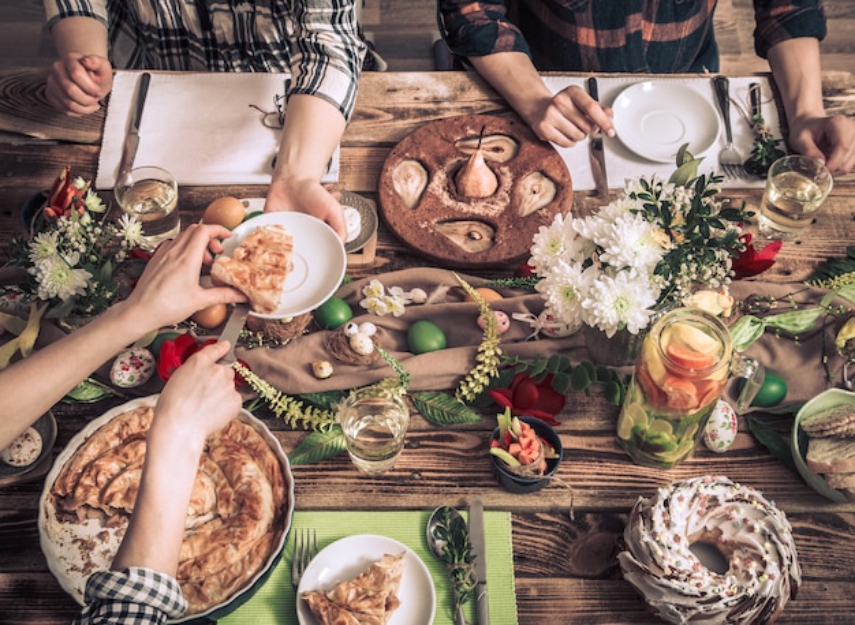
> If you measured straight from the plate with cake slice near (282, 264) to the surface at (129, 83) with a ruler, what would you get? I need it in m.
0.49 m
> If you measured straight from the round pie in dish near (213, 516) to the glass jar with fruit infusion near (680, 386) with a ruler, what would you get? I need it in m.
0.53 m
> If you measured straight from the green leaf sprig near (484, 351) to the white flower bouquet near (638, 251) with a ruler, what would you get? I need it in m.
0.27 m
